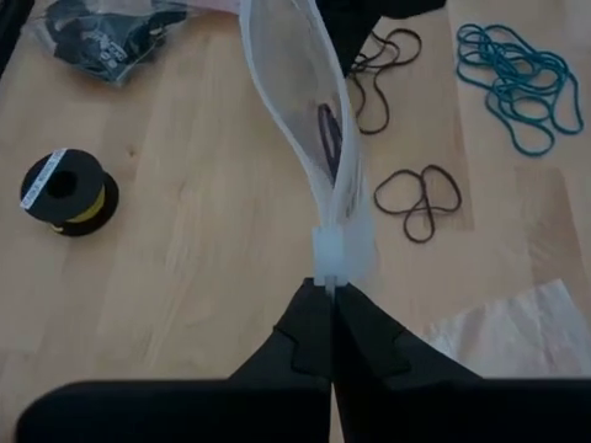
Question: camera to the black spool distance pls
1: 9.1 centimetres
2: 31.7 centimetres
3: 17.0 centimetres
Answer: 2

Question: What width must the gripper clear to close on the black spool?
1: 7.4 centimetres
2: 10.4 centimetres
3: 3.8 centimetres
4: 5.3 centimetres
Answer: 1

